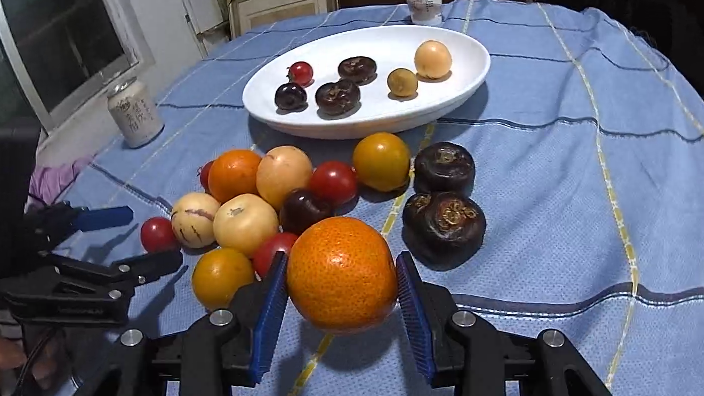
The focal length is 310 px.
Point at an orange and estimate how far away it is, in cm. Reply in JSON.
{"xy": [340, 270], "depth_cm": 10.4}
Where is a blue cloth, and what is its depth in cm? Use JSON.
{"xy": [357, 391], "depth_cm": 11.8}
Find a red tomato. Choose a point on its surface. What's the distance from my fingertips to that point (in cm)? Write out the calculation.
Where the fingertips would meet: pixel (346, 267), depth: about 12.9 cm
Red tomato: pixel (332, 182), depth: about 19.3 cm
Ahead = object depth - fingertip depth = 19.3 - 12.9 = 6.4 cm
Right of the fingertips: about -0.8 cm
Down from the fingertips: about -3.6 cm
Distance = sqrt(ahead^2 + right^2 + down^2) = sqrt(6.4^2 + (-0.8)^2 + (-3.6)^2) = 7.4 cm
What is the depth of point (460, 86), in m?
0.269
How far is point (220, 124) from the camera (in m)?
0.345
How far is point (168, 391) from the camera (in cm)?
12.7
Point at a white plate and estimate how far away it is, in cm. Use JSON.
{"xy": [391, 46], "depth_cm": 37.6}
